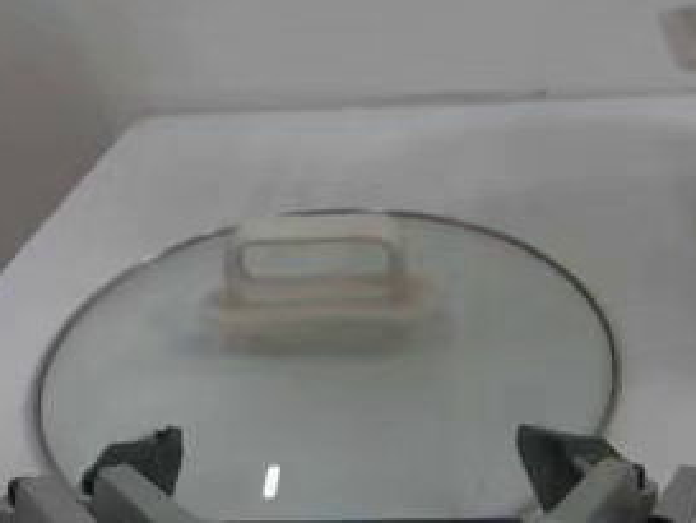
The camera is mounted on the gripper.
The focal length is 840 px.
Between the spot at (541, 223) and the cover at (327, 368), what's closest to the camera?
It's the cover at (327, 368).
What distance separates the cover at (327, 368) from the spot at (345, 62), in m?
The distance is about 0.389 m.
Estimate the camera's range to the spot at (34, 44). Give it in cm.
It's roughly 74.7 cm from the lens.
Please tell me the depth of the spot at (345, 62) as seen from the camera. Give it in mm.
The spot at (345, 62) sits about 728 mm away.
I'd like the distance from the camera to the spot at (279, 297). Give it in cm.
Close to 41.0 cm.
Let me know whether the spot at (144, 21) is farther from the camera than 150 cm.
No
